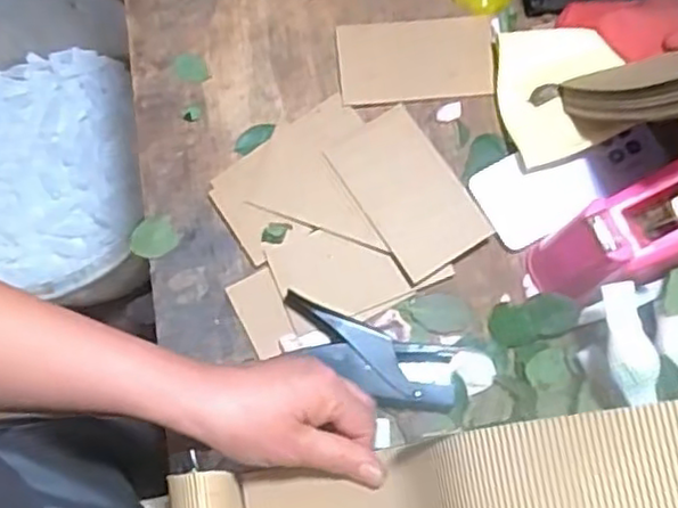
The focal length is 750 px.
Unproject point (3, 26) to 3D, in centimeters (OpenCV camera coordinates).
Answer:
(-55.1, -37.1, 126.1)

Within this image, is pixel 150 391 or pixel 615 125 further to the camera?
pixel 615 125

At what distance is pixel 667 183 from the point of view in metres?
0.556

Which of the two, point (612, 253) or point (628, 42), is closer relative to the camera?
point (612, 253)

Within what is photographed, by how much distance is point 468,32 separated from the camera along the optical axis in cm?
66.6

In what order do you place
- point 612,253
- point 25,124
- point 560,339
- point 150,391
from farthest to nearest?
point 25,124 > point 560,339 > point 612,253 > point 150,391

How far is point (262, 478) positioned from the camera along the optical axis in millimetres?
474

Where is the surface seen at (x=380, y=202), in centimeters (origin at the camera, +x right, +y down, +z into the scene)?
(3.4, -4.1, 62.1)

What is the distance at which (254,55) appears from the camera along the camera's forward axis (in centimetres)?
67.6

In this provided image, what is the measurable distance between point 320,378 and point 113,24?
3.328 ft

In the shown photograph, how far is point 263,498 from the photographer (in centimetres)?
47.5

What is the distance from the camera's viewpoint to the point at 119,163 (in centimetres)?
129.2

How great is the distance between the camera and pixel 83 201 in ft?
4.143

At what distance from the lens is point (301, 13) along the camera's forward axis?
2.251ft

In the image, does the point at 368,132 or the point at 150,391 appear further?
the point at 368,132

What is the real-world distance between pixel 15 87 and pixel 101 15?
0.216 m

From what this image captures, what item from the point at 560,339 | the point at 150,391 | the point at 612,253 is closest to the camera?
the point at 150,391

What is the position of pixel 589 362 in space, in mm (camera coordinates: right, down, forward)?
(191, 83, 567)

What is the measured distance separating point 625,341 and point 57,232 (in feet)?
3.275

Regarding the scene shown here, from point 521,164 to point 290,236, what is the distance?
200mm

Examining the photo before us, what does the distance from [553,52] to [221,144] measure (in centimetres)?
29.2

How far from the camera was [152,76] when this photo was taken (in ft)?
2.202

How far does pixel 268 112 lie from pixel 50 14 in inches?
30.65
